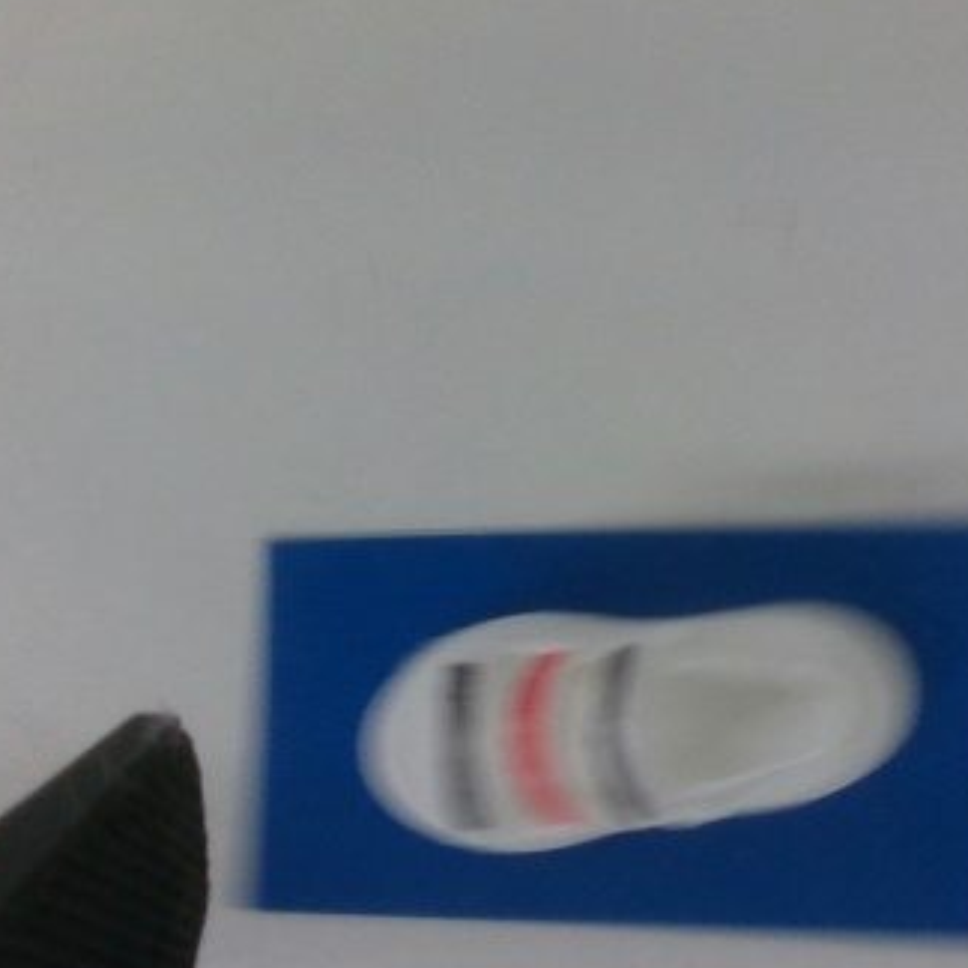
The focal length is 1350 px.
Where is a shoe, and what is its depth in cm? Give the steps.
Location: (566, 727)
Endpoints: (363, 759), (912, 670)
Size in pixels = sqrt((912 - 363)^2 + (759 - 670)^2) = 556 px
Physical size ≈ 13.8 cm
Distance from the camera = focal length * physical size / size in pixels = 1350 * 13.8 / 556 = 33.5 cm
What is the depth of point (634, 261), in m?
0.35
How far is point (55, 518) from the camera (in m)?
0.37
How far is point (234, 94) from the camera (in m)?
0.38
